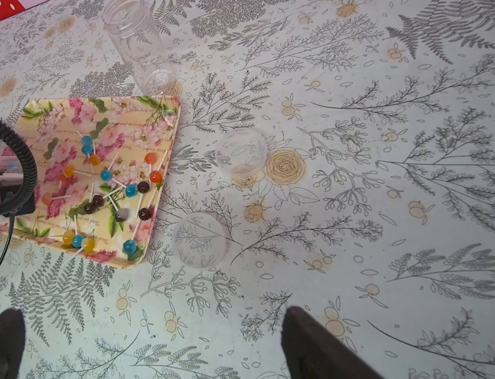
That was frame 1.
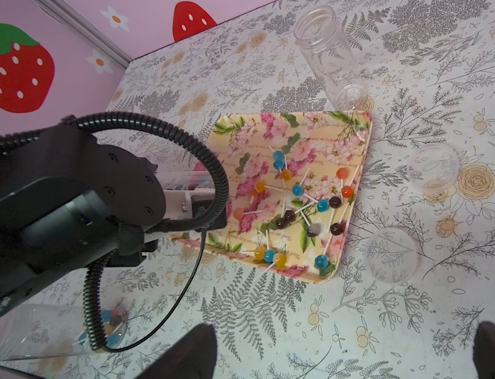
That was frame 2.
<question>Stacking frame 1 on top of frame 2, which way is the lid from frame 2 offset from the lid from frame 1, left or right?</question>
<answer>right</answer>
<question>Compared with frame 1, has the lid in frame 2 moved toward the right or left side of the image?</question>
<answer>right</answer>
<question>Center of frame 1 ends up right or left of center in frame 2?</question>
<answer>right</answer>
